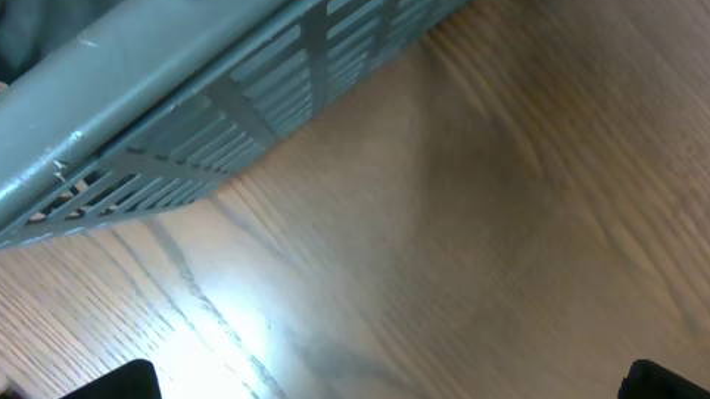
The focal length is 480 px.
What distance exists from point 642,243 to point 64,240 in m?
0.44

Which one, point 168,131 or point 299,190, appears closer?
point 168,131

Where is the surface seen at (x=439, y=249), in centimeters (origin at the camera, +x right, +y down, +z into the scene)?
(6.5, 3.9, 36.3)

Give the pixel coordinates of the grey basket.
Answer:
(133, 87)

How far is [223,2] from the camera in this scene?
112 millimetres

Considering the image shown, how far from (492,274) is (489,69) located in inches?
6.29

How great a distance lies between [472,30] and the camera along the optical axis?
0.37 meters

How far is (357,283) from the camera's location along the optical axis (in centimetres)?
36.1

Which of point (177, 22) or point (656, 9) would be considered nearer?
point (177, 22)

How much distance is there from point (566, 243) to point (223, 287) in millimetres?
266

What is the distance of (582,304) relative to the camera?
1.187ft

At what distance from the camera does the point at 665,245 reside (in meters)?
0.36

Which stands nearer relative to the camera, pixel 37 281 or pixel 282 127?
pixel 282 127

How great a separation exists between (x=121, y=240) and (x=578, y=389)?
1.201 ft

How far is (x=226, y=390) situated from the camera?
0.35m

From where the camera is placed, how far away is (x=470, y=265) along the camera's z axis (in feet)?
1.19

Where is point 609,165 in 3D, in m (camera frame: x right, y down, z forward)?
(0.203, -0.027, 0.369)

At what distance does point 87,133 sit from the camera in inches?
4.44
